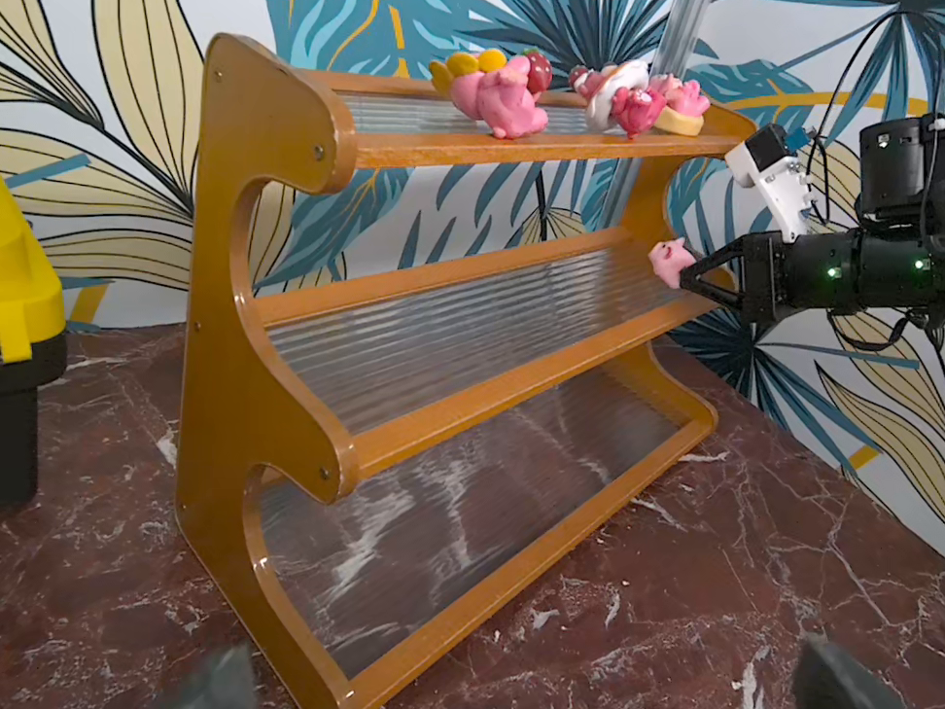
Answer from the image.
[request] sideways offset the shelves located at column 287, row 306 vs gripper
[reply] Left by 14.8 centimetres.
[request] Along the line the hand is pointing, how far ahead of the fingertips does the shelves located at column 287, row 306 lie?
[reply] Roughly 30.5 centimetres.
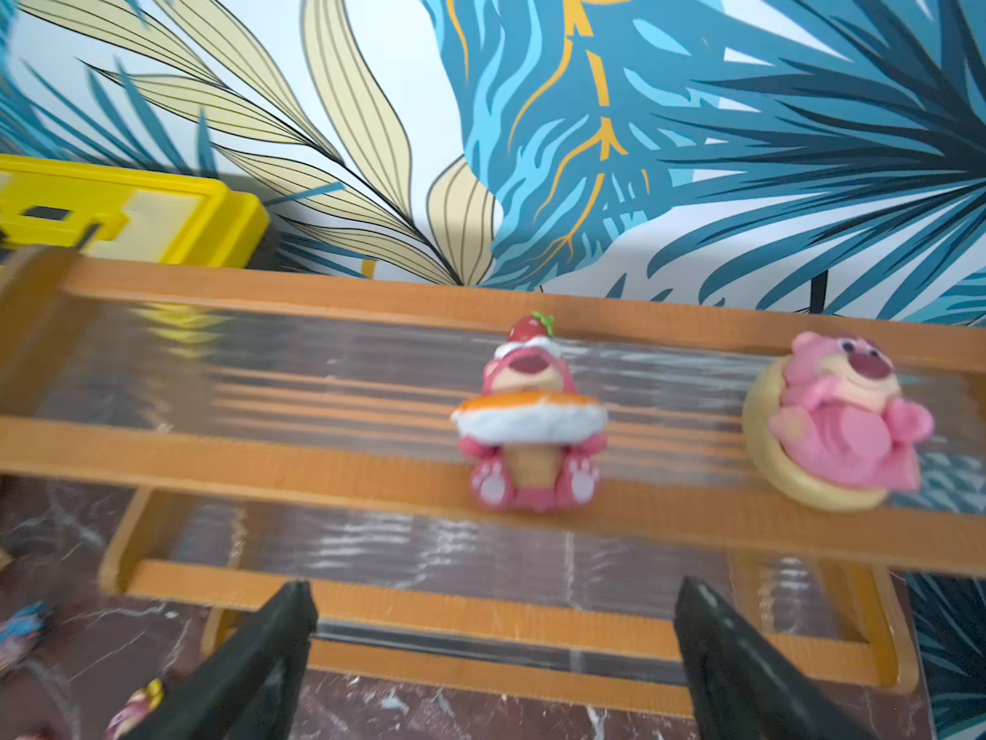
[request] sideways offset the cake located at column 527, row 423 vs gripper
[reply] Right by 1.1 centimetres.
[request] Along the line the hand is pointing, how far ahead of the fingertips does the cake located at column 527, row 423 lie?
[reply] Roughly 4.8 centimetres.
